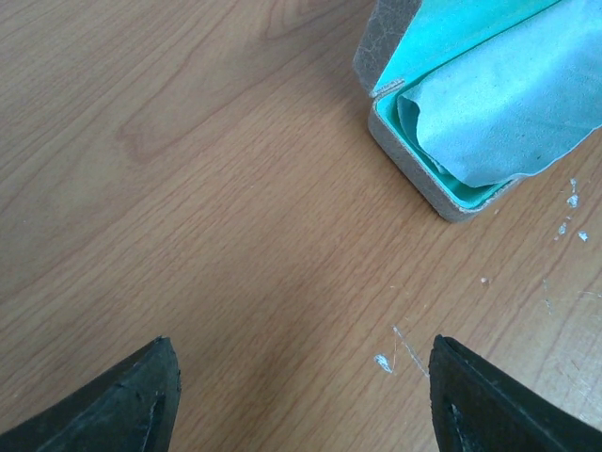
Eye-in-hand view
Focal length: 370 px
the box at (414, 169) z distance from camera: 0.156 meters.
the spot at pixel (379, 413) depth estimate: 0.133 meters.
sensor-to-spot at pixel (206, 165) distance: 0.164 meters.
